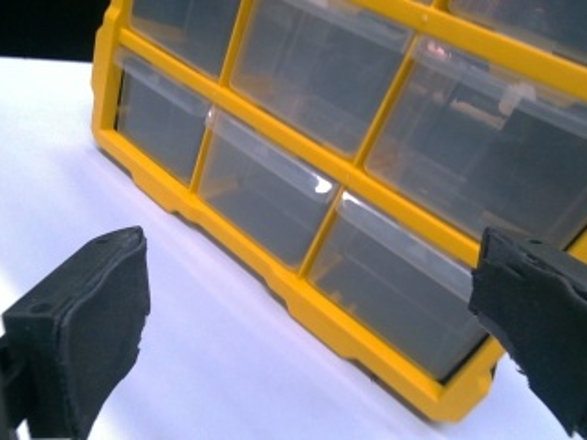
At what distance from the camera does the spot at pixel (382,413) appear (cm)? About 25.9 centimetres.
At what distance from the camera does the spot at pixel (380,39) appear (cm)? About 21.5 centimetres.
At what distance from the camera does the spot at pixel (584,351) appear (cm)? About 7.0 centimetres.
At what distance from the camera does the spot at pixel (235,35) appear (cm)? About 27.3 centimetres.
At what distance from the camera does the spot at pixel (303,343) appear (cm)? About 28.1 centimetres.
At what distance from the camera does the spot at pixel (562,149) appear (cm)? About 19.0 centimetres.
